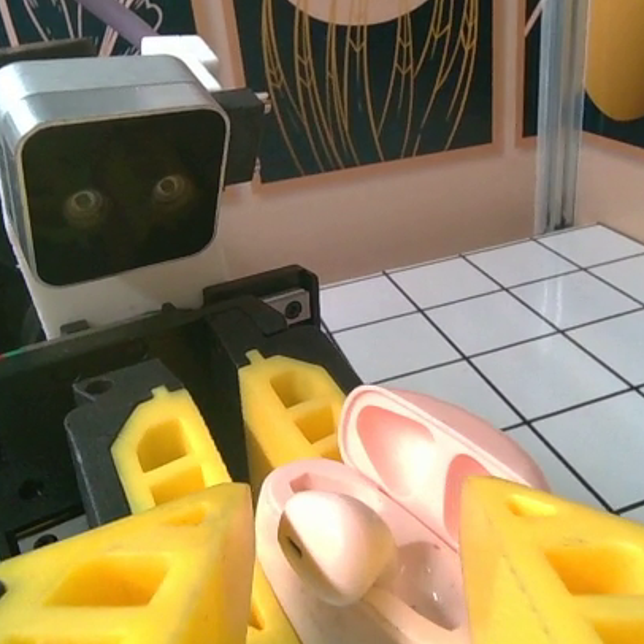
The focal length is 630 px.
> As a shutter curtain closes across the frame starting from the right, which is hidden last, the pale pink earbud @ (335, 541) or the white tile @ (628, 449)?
the pale pink earbud
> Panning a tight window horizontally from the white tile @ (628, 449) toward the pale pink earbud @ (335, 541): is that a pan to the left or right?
left
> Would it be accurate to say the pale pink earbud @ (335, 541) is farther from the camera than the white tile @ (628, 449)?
no
